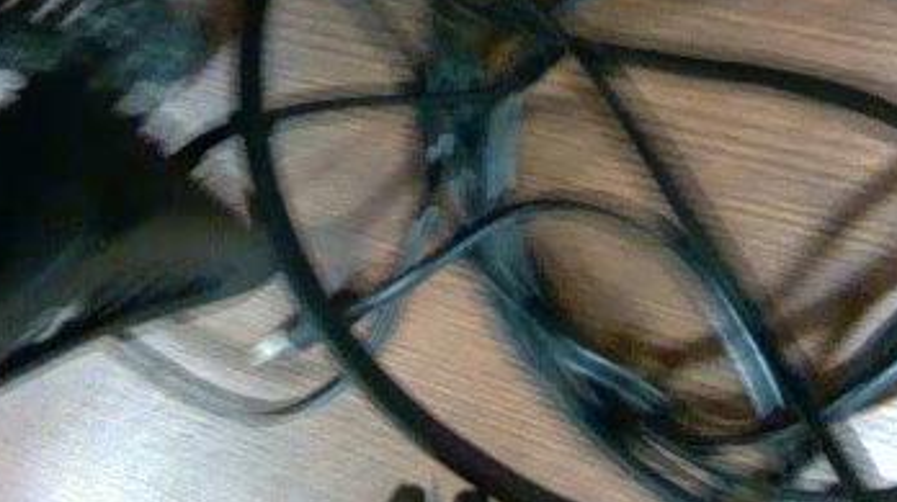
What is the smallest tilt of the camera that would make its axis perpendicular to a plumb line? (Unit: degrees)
Around 61 deg

